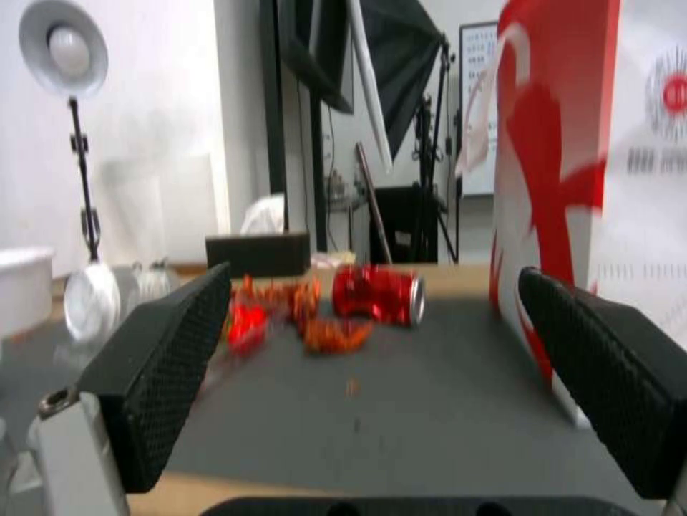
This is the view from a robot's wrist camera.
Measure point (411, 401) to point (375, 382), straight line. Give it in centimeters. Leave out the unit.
5.1
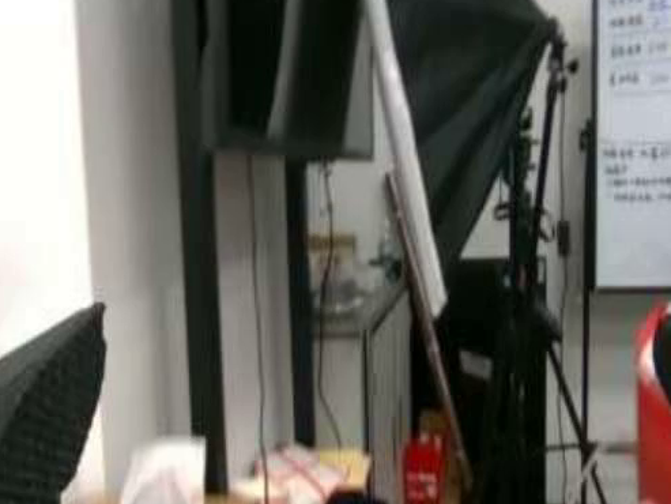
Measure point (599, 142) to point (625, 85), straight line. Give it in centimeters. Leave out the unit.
17.0
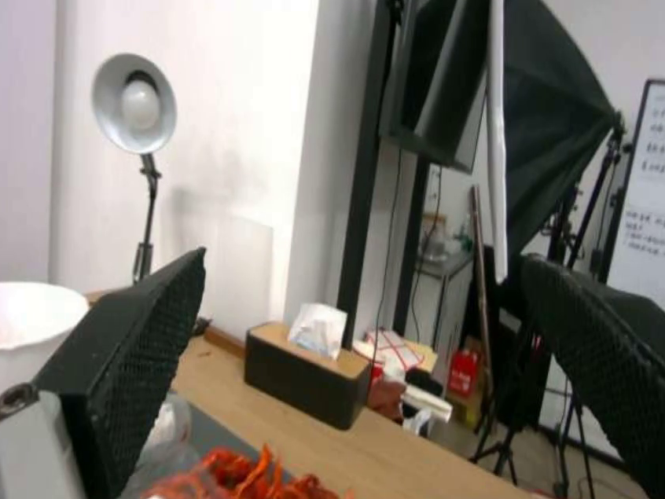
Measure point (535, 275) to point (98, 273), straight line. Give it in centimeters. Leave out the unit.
104.0
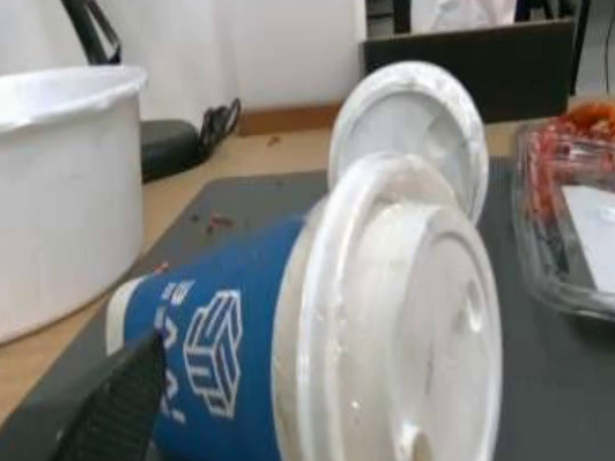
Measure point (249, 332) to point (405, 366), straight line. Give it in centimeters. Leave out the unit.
4.2
